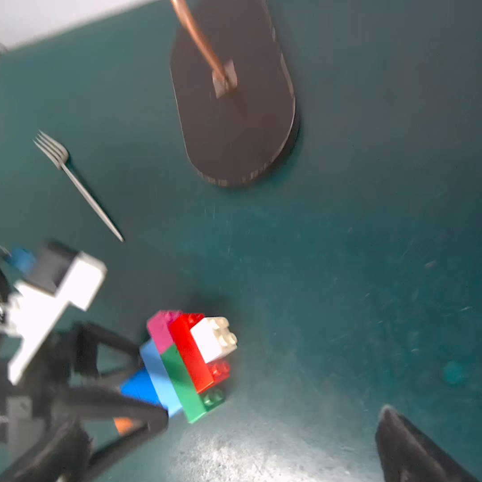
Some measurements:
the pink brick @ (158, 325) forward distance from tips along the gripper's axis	16 cm.
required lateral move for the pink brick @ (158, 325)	Left.
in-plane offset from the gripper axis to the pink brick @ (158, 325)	Left by 6 cm / down by 8 cm.
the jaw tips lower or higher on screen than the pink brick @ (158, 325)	Lower.
